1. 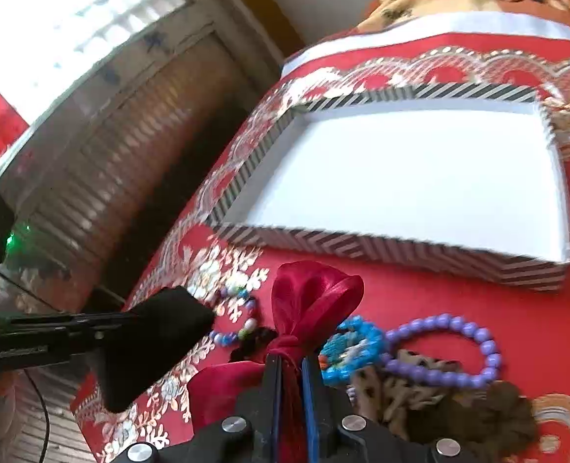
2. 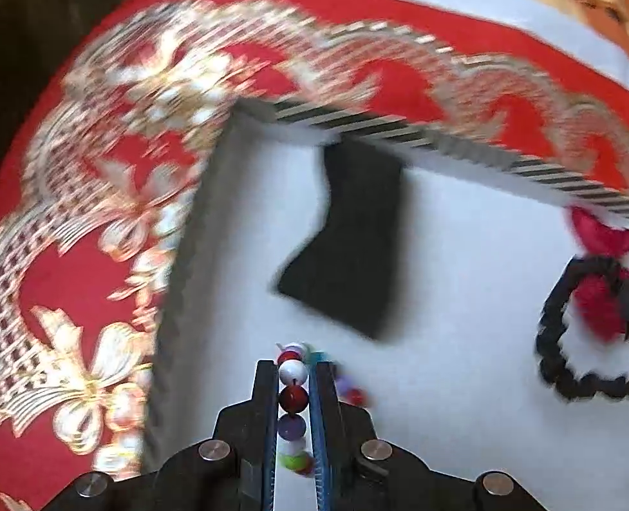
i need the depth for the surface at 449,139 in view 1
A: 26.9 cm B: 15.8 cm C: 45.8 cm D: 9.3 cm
A
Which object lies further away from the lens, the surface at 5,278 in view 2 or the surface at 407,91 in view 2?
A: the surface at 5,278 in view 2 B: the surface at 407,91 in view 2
B
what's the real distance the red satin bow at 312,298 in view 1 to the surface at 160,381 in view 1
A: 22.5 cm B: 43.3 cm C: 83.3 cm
A
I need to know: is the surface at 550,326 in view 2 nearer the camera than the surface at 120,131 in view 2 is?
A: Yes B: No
A
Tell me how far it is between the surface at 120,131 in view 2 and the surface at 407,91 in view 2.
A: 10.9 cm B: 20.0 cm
B
